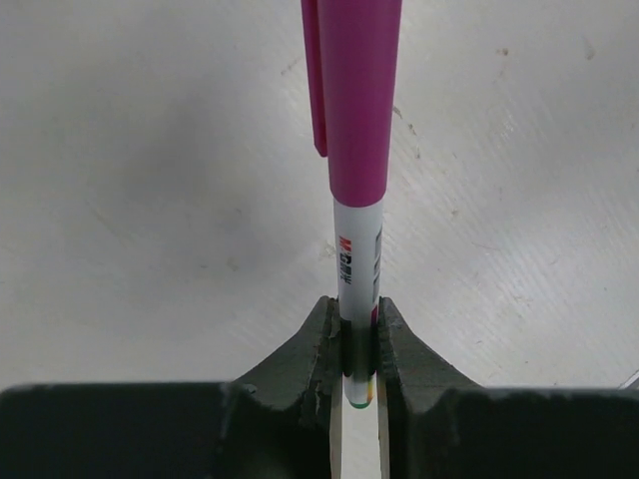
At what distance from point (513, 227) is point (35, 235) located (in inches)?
7.86

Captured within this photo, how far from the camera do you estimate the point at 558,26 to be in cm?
16.8

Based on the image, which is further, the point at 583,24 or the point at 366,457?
the point at 366,457

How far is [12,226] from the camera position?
6.69 inches

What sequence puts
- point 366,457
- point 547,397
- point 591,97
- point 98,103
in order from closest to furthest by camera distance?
point 547,397 < point 98,103 < point 591,97 < point 366,457

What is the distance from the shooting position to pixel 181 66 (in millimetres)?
158

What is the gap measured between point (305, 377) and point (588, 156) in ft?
0.607

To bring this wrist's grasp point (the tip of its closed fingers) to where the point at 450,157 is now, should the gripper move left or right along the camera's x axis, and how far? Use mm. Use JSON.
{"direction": "right", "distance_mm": 42}

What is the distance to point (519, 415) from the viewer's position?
1.20 inches

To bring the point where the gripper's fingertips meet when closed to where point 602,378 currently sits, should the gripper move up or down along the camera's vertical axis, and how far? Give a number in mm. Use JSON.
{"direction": "down", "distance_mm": 66}

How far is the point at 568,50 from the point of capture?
17.2 centimetres

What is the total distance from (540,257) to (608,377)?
108 millimetres

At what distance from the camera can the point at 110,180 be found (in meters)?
0.168

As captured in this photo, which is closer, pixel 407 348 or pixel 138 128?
pixel 407 348

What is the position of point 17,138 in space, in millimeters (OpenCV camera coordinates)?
(-103, -35, 160)

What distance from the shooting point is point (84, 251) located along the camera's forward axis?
0.580 ft

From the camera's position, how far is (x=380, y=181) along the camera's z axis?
74mm

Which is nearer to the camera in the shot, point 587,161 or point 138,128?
point 138,128

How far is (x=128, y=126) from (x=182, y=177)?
25 mm

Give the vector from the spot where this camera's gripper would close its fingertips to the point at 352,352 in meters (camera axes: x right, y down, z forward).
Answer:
(-0.006, 0.011, -0.033)

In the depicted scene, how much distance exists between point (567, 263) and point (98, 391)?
0.228 m

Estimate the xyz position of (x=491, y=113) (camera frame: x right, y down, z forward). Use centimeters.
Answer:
(7.3, -5.4, 17.8)

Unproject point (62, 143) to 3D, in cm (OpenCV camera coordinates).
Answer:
(-9.0, -3.4, 16.2)

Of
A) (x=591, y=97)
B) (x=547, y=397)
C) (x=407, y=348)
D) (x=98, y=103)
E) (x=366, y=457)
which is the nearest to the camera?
(x=547, y=397)

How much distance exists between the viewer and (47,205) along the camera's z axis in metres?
0.169

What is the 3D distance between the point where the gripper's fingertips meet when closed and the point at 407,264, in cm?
5.6

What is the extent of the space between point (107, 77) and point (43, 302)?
0.092 metres
